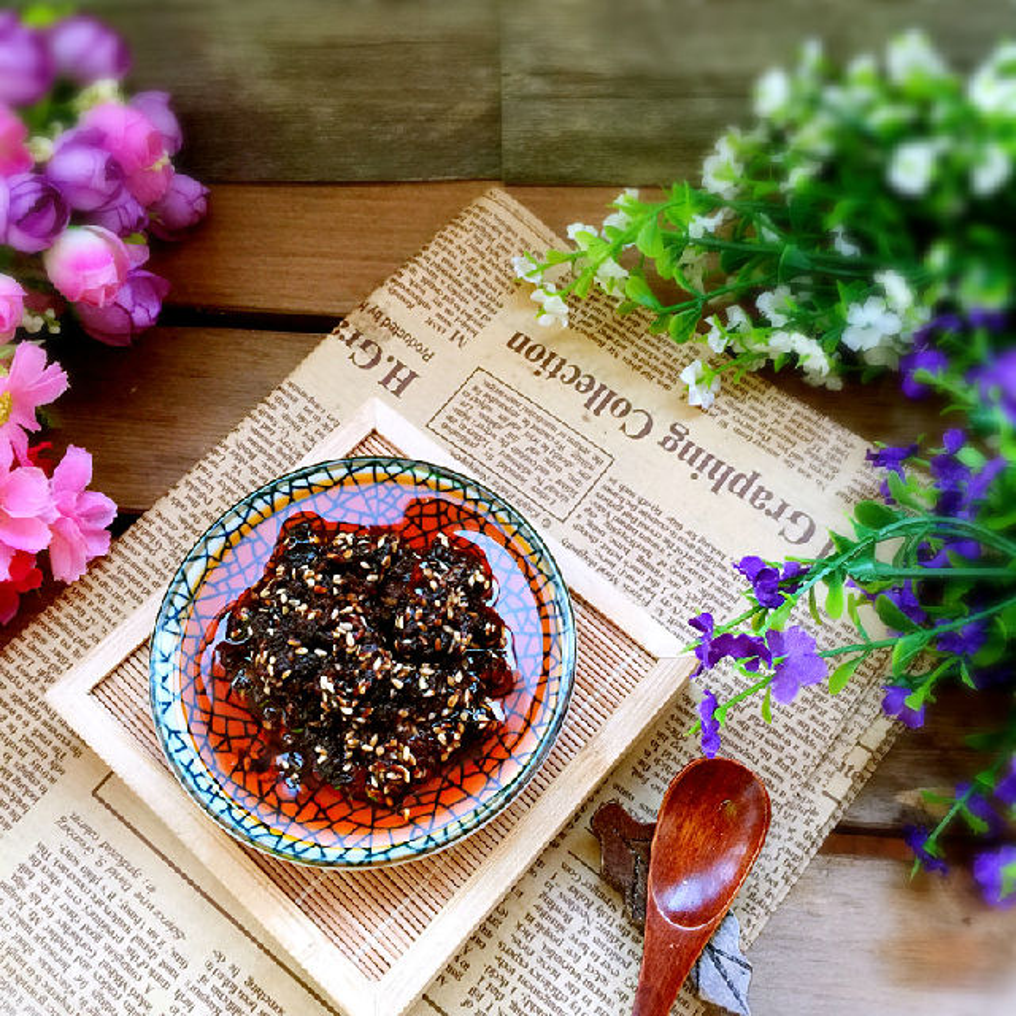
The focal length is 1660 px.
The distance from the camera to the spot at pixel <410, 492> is 53 cm.
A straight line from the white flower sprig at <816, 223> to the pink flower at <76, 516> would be 25 cm long.
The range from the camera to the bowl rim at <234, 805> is 49 cm.
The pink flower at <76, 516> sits 54 cm from the camera.
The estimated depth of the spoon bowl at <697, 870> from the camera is 51 cm.
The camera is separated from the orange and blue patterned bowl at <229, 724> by 51 cm.
